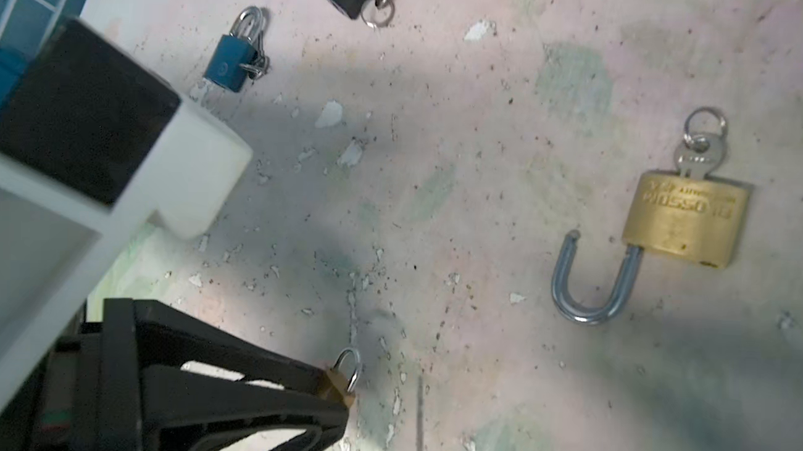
Towing the brass padlock at (687, 211) and the blue padlock at (239, 62) away from the lens together, is the blue padlock at (239, 62) the trailing one?
no
Does reaching the blue padlock at (239, 62) with the camera take a longer move than reaching the brass padlock at (687, 211)?
yes
Panning a tight window horizontally from the blue padlock at (239, 62) toward the brass padlock at (687, 211): is that a pan to the left or right?
right
If you were moving the blue padlock at (239, 62) instead, would you move it right or left, as the camera sees it, to put it dead centre?
right
